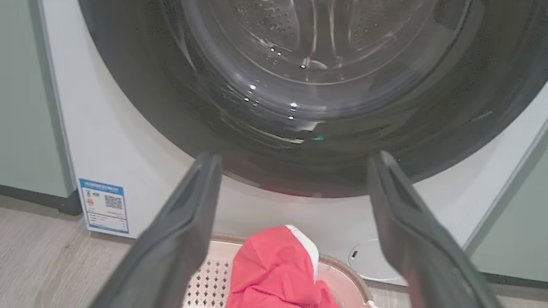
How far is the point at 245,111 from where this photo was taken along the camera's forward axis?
0.461 meters

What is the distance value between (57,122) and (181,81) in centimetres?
23.5

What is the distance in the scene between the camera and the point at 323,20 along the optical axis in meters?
0.439

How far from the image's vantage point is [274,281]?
1.712 feet

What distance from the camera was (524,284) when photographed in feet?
2.145

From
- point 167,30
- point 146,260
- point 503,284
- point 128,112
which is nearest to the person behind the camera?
point 146,260

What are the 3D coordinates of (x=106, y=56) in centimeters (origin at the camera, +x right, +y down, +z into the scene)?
(-18.6, -10.9, 42.6)

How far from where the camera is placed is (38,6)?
45.3cm

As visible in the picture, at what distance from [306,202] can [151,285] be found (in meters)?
0.500

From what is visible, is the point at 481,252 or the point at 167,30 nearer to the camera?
the point at 167,30

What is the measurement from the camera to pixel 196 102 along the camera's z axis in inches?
17.85

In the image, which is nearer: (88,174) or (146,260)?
(146,260)

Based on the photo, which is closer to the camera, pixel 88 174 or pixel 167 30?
pixel 167 30

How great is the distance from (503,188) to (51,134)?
672 millimetres

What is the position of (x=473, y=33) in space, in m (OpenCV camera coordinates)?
(0.207, -0.125, 0.364)

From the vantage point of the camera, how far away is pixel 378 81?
456 millimetres

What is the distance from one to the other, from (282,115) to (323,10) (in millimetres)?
140

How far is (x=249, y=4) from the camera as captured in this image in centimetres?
44.2

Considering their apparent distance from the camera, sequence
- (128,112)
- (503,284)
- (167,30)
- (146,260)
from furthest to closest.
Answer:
(503,284), (128,112), (167,30), (146,260)

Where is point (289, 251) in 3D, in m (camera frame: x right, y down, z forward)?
(0.022, 0.137, 0.523)

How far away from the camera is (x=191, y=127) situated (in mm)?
468

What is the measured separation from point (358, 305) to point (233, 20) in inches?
15.95

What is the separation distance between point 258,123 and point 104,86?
20.5 cm
